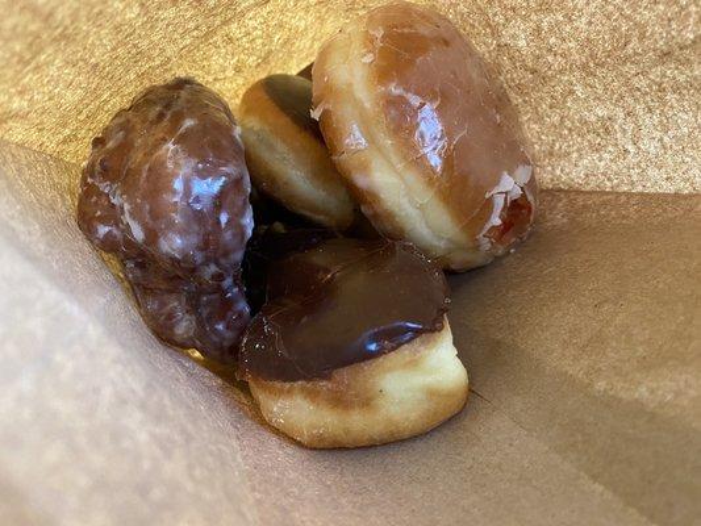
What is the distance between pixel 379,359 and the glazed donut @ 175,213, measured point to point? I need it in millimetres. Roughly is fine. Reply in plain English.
Taking depth into account, pixel 379,359 and the glazed donut @ 175,213 are 88 millimeters apart.
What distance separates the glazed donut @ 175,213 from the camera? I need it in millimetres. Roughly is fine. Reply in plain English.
The distance between the lens and the glazed donut @ 175,213 is 430 millimeters.
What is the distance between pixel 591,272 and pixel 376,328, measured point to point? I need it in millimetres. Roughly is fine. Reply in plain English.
The direct distance between pixel 591,272 and pixel 376,328 works out to 87 millimeters.
